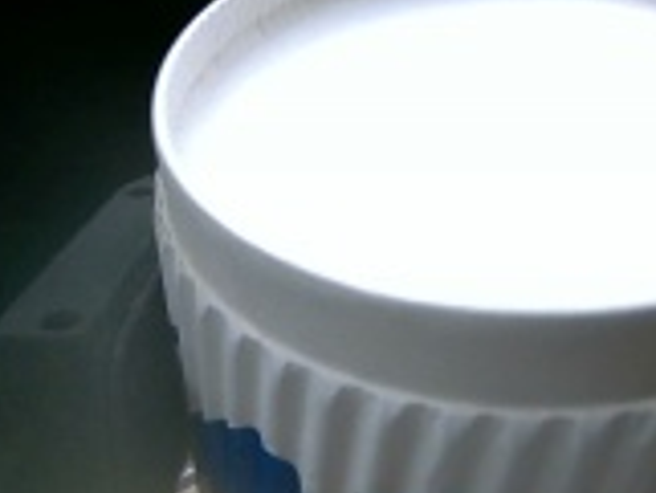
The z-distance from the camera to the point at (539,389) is six centimetres.
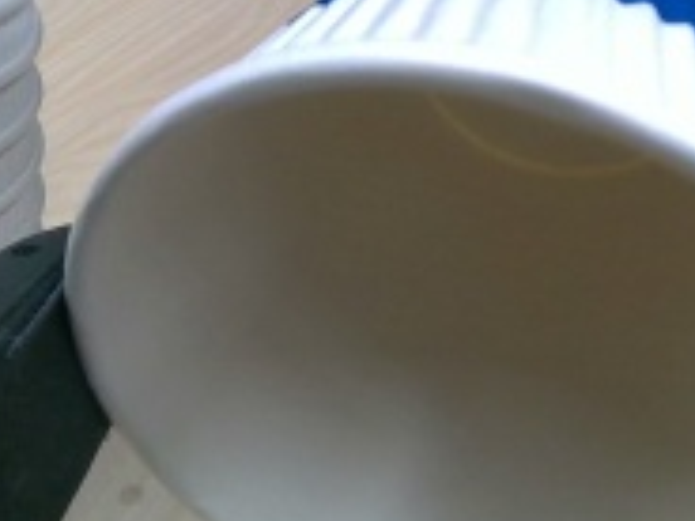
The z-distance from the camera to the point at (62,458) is seven centimetres.
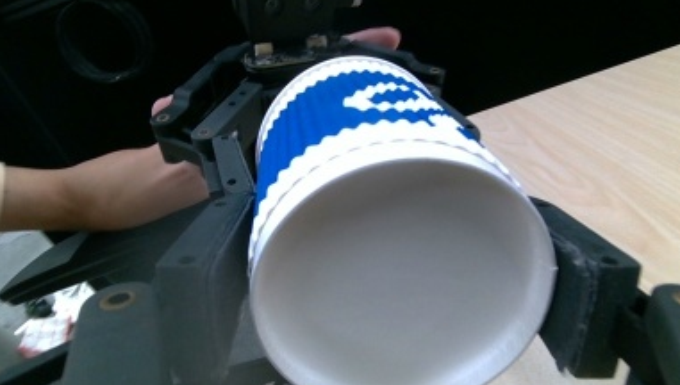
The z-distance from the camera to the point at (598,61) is one hundred six centimetres.
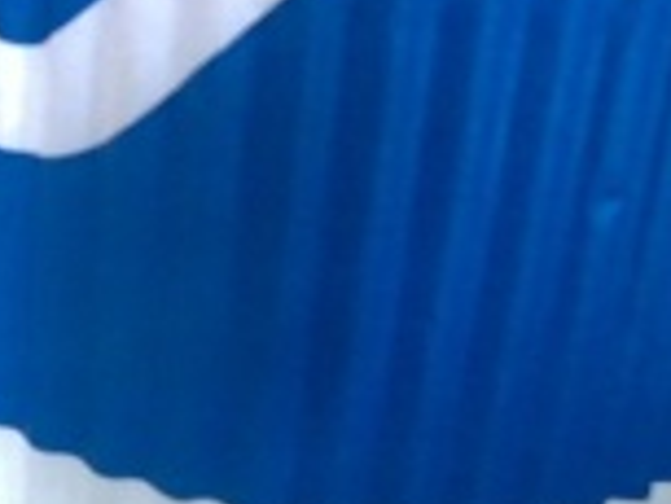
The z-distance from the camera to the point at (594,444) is six centimetres.
